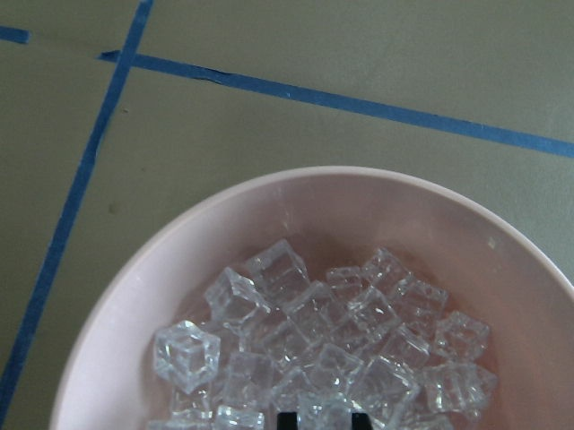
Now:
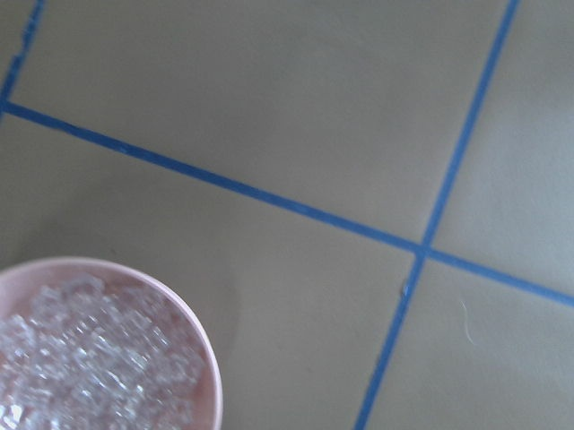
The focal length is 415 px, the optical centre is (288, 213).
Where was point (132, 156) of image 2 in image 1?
[300, 100]
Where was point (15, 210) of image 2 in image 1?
[149, 187]
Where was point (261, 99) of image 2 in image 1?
[454, 16]
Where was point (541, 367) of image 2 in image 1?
out of view
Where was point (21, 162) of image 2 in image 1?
[154, 123]
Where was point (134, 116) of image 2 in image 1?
[297, 53]
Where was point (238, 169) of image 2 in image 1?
[443, 102]
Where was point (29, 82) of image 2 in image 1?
[160, 29]
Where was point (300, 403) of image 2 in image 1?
out of view
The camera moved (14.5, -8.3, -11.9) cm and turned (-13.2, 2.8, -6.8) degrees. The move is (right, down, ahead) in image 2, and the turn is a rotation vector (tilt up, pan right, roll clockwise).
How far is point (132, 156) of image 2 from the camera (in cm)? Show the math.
Same point in image 1: (300, 100)
Lens distortion: small
With the camera's turn undone = (300, 100) rotated by (13.2, -2.8, 6.8) degrees = (300, -10)
Shift in x = 300 − 132 = 168 px
Pixels from centre = 300 − 288 = 12 px
Depth = (focal length × move right − pixels from centre × move ahead) ÷ shift = (415 × 14.5 − 12 × (-11.9)) ÷ 168 = (6017.5 − (-142.8)) ÷ 168 = 6160.3 ÷ 168 = 36.7 cm
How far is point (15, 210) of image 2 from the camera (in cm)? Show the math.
Same point in image 1: (149, 187)
Lens distortion: small
With the camera's turn undone = (149, 187) rotated by (13.2, -2.8, 6.8) degrees = (129, 68)
Shift in y = 68 − 210 = -142 px
Pixels from centre = 68 − 213 = -145 px
Depth = (focal length × move down − pixels from centre × move ahead) ÷ shift = (415 × (-8.3) − (-145) × (-11.9)) ÷ (-142) = (-3444.5 − 1725.5) ÷ (-142) = -5170 ÷ (-142) = 36.4 cm
